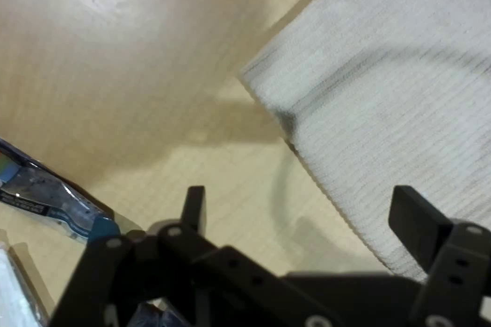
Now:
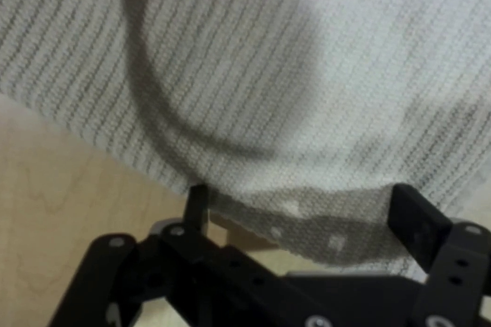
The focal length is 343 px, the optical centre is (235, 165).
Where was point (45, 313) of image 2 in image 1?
hidden
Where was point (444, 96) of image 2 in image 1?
[489, 187]
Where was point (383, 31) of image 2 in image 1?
[471, 140]
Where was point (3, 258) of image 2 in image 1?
[189, 179]
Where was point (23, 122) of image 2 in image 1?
[243, 106]
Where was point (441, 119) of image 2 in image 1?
[482, 199]
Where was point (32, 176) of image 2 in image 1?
[232, 138]
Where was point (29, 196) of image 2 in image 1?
[224, 149]
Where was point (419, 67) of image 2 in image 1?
[482, 167]
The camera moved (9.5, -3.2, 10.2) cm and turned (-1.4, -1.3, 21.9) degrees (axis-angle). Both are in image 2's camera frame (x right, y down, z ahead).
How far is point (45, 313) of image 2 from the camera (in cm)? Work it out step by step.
Match in image 1: hidden, so can't triangulate
Depth by eye ≈ 18.5 cm
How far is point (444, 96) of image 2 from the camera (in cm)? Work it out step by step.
Match in image 1: (489, 187)
Lens distortion: small
Without the rotation = (489, 187) rotated by (1.4, 1.3, -21.9) degrees = (490, 79)
Parallax in x = 490 - 444 = 46 px
Pixels from centre = 490 - 235 = 255 px
Depth = (focal length × move right - pixels from centre × move ahead) / parallax = (343 × 9.5 - 255 × 10.2) / 46 = (3258.5 - 2601) / 46 = 657.5 / 46 = 14.3 cm
